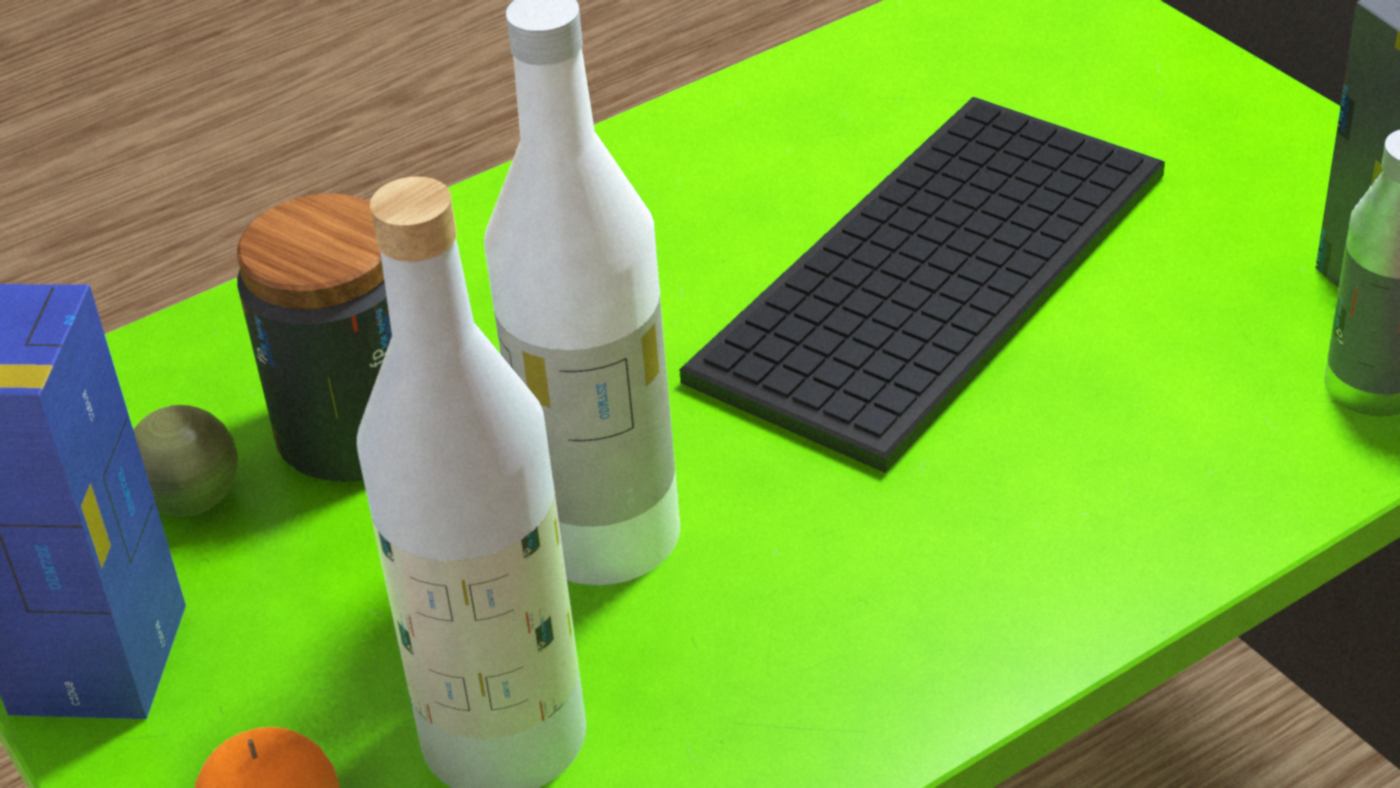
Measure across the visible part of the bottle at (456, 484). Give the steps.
True size ≈ 7.4 cm
Endpoints: (368, 497), (550, 471)
Apparent size = sqrt((550 - 368)^2 + (497 - 471)^2) = 184 px
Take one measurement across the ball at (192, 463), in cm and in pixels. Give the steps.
True size ≈ 5.4 cm
Endpoints: (175, 405), (206, 510)
Apparent size = sqrt((206 - 175)^2 + (510 - 405)^2) = 109 px
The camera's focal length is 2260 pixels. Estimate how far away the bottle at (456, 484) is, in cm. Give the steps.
Depth = focal length * true size / apparent size = 2260 * 7.4 / 184 = 90.9 cm
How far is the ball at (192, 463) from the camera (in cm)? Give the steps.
Depth = focal length * true size / apparent size = 2260 * 5.4 / 109 = 112.0 cm
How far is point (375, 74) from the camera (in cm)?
265.2
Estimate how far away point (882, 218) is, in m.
1.280
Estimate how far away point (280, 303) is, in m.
1.088
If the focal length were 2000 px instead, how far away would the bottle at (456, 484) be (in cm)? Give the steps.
Depth = focal length * true size / apparent size = 2000 * 7.4 / 184 = 80.4 cm
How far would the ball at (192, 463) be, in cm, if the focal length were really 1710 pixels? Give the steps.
Depth = focal length * true size / apparent size = 1710 * 5.4 / 109 = 84.7 cm
